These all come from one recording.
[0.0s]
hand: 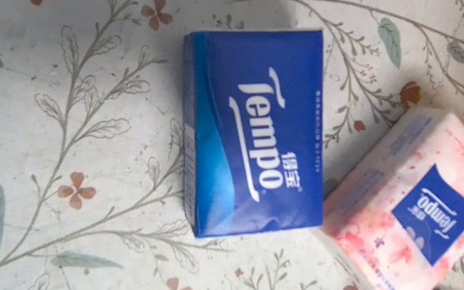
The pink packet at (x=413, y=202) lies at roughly 18.0 centimeters from the camera.
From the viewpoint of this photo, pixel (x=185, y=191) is 17.1 centimeters away.
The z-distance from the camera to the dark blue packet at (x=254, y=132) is 15.2 centimeters.
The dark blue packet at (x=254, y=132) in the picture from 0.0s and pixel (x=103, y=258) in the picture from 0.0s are 8.2 centimeters apart.
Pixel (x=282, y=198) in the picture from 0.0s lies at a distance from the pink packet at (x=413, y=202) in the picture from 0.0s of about 5.9 centimeters.
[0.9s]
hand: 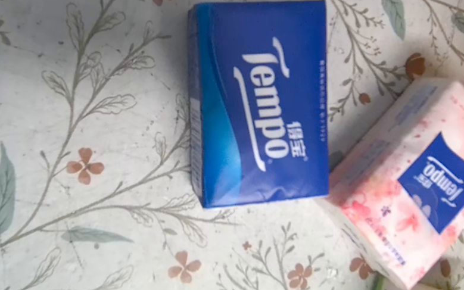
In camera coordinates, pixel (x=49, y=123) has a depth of 15.4 centimeters.
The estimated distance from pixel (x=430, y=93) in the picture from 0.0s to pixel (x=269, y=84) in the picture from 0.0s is 10.2 centimeters.
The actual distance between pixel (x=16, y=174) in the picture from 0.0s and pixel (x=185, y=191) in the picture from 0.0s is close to 6.9 centimeters.
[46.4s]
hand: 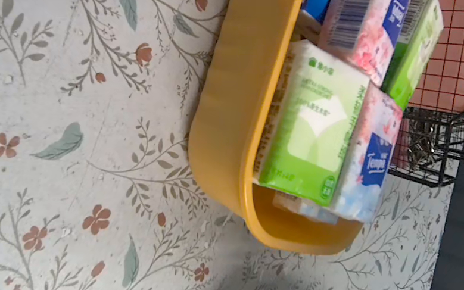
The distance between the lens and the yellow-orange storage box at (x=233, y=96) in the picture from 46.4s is 22.7 centimeters.
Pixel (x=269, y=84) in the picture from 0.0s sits 15.0 centimeters from the camera.
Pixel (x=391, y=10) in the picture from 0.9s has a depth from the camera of 19.7 centimeters.
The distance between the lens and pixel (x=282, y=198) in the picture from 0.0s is 16.0 centimeters.
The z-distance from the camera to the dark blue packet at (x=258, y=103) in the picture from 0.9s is 15.2 centimeters.
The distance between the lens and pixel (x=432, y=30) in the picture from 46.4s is 29.2 centimeters.
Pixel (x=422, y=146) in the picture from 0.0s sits 18.1 centimeters from the camera.
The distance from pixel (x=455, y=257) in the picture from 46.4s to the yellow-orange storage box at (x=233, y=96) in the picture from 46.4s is 68.6 centimeters.
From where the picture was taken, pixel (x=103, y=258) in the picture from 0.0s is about 16.9 centimeters away.
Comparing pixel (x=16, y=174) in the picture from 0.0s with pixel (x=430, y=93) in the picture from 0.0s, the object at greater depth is pixel (x=430, y=93) in the picture from 0.0s.
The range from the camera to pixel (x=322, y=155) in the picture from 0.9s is 16.6 centimeters.
